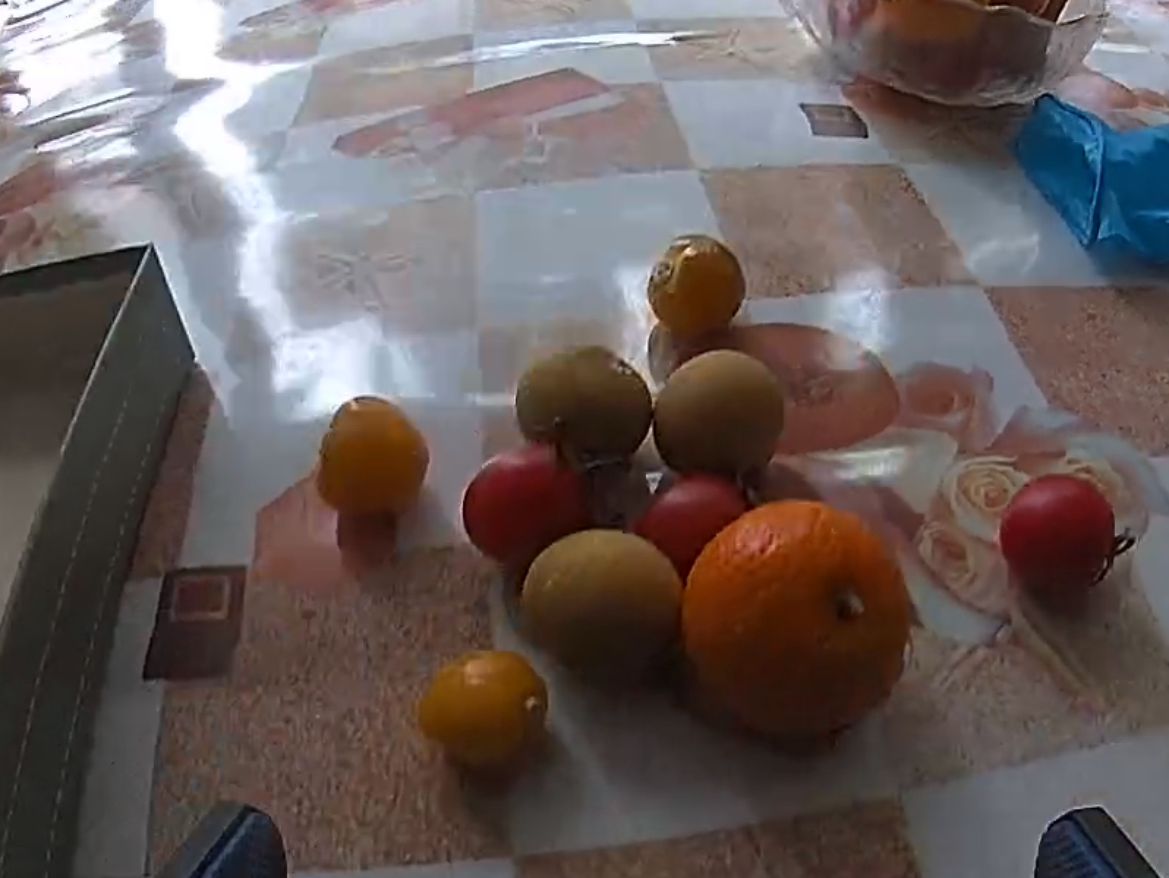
If each object's y is its pixel distance from the top edge of the image, which is farther from zero, the small yellow fruit near [699, 279] or the small orange fruit near [372, 452]? Answer: The small orange fruit
In a right-to-left scan of the image, is the small orange fruit near [372, 452] met before or after the midpoint? Answer: After
For a loop over y counting up from 0 in top-left-origin pixel coordinates, which is reached first, the small orange fruit near [372, 452] or the small yellow fruit near [699, 279]? Answer: The small yellow fruit
Measuring sideways from the small orange fruit near [372, 452], which edge of the frame, right or left, could a ruler reach only in the longest distance? Answer: Right
